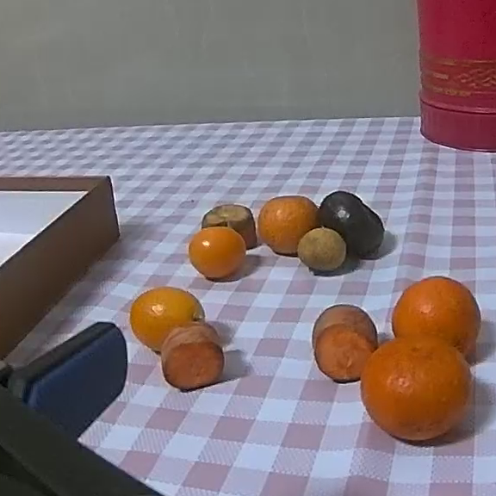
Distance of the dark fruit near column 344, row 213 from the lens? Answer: Approximately 366 mm.
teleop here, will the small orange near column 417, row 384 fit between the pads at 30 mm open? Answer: no
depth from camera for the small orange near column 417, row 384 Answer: Its depth is about 216 mm.
